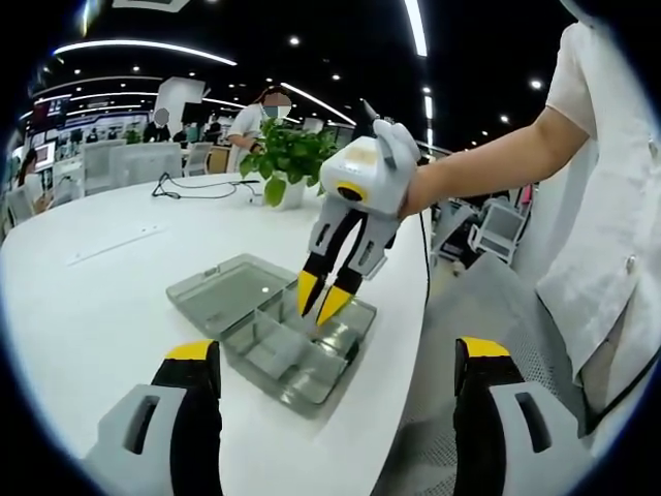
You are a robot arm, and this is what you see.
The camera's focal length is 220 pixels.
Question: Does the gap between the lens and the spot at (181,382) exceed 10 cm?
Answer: Nope

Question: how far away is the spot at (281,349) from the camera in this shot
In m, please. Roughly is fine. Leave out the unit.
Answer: 0.23

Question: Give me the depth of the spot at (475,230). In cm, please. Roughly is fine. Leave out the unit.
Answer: 219

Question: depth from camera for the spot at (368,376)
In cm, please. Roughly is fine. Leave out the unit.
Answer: 22

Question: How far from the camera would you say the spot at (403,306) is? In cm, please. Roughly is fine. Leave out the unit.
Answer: 37

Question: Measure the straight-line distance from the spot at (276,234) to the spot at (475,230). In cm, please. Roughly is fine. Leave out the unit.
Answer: 246

